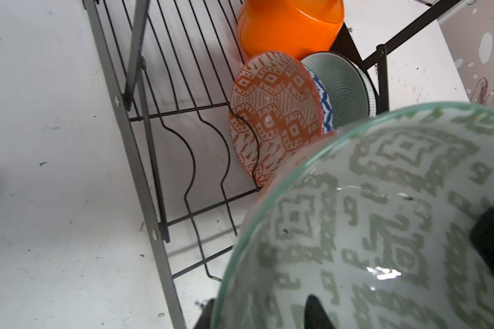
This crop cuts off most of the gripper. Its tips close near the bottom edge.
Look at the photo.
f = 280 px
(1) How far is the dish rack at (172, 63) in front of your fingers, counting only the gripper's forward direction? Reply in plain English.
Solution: Depth-wise, along the approach, the dish rack at (172, 63) lies in front of the fingers by 9.7 in.
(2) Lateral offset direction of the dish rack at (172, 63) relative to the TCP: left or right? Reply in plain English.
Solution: In the photo, the dish rack at (172, 63) is found to the left of the gripper.
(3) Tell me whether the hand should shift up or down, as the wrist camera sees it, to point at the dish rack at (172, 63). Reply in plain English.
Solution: To point straight at the dish rack at (172, 63), the robot's hand shifts in its camera picture up.
